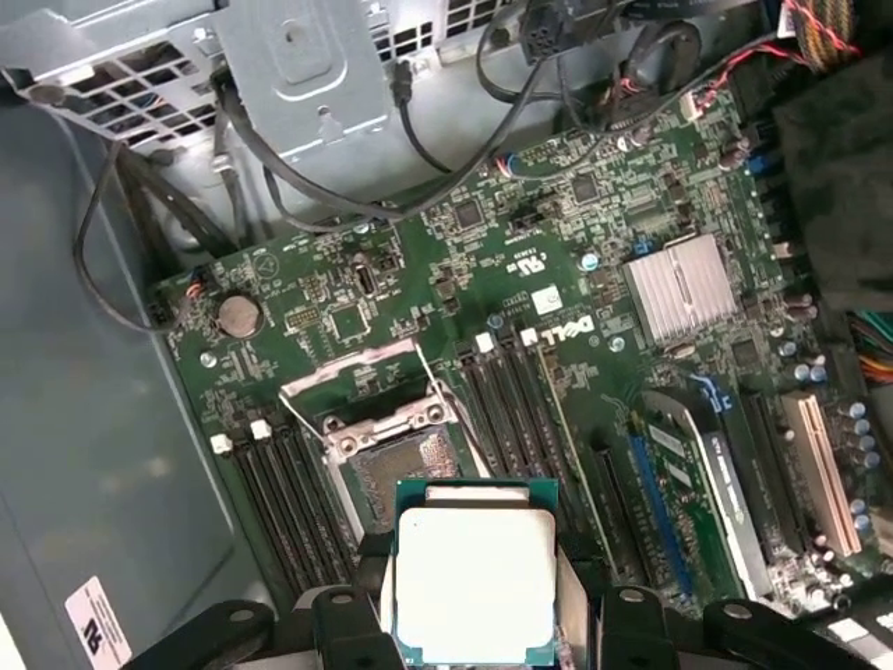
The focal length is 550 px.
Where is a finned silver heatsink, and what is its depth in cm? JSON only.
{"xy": [680, 285], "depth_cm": 27.1}
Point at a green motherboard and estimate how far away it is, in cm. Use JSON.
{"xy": [596, 328], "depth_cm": 28.1}
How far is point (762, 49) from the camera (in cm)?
23.3
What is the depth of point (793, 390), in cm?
28.4
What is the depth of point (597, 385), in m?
0.283
